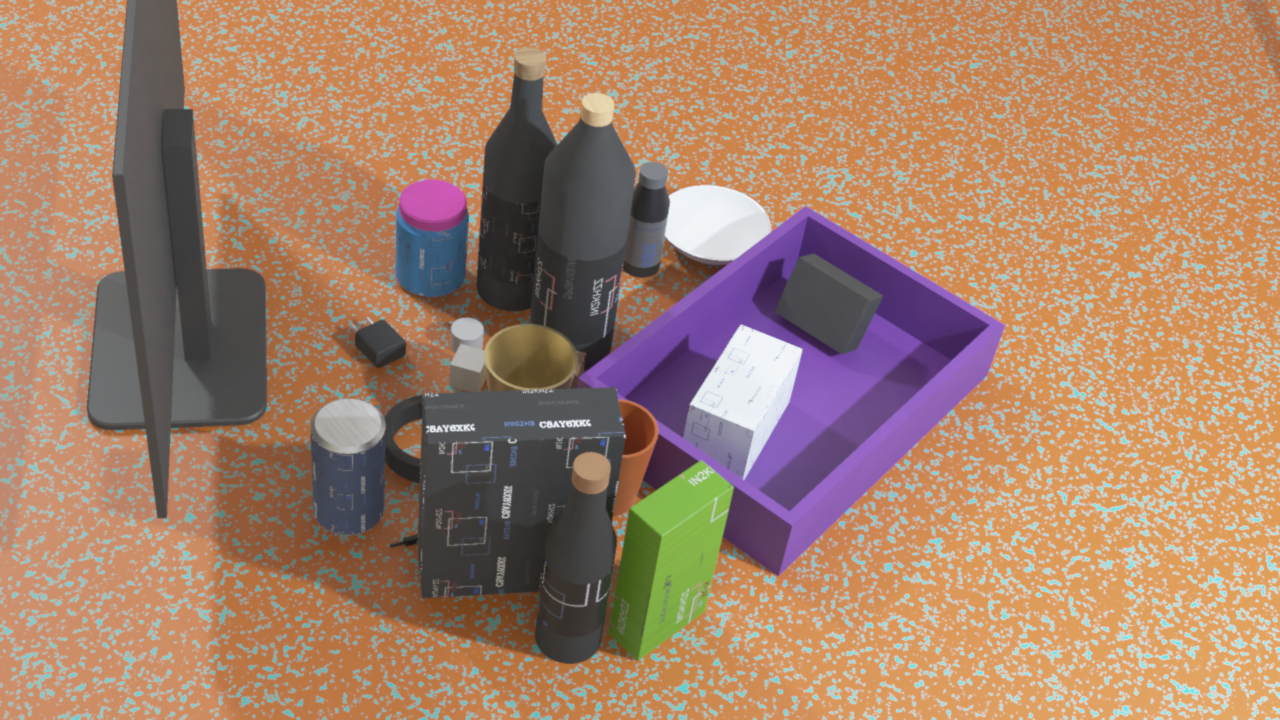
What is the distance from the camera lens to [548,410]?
1449 millimetres

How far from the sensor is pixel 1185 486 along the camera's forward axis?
1763mm

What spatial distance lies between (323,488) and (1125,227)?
3.395 feet

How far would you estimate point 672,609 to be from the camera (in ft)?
4.988

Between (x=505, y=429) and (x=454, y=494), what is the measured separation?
79 millimetres

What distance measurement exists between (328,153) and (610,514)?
2.258 ft

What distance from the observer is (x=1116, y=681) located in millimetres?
1578

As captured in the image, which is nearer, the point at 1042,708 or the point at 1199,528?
the point at 1042,708

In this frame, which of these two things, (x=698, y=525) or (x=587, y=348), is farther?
(x=587, y=348)

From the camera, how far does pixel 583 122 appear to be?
1.596 metres

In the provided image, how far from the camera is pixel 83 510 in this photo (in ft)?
5.194

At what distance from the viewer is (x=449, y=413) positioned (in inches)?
56.47

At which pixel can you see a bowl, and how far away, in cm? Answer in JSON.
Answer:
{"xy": [714, 223], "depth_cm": 196.7}

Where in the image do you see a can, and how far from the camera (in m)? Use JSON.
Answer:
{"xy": [348, 466], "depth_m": 1.524}

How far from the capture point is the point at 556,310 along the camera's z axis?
172.4cm

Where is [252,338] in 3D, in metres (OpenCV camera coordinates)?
(-0.393, -0.022, 1.748)

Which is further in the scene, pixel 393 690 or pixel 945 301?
pixel 945 301

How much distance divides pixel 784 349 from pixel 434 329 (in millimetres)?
369

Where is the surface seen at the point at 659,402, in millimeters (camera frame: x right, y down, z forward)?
(20, 43, 1759)
